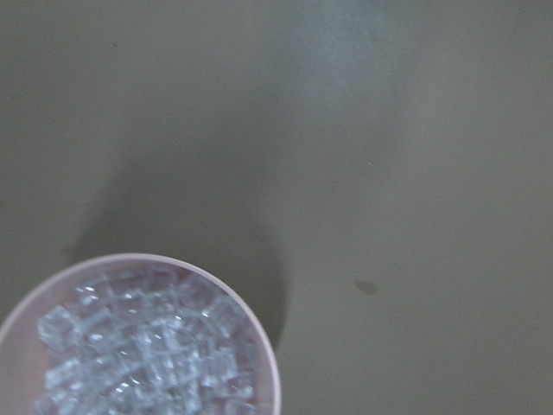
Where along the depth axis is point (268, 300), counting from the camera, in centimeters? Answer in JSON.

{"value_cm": 37.0}

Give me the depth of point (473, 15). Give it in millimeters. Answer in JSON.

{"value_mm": 381}

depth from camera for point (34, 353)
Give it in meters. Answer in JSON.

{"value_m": 0.304}

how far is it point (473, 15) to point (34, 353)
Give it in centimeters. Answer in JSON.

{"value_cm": 48.0}

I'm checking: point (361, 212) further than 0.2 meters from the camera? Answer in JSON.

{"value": true}

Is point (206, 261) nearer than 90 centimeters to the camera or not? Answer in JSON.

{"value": true}

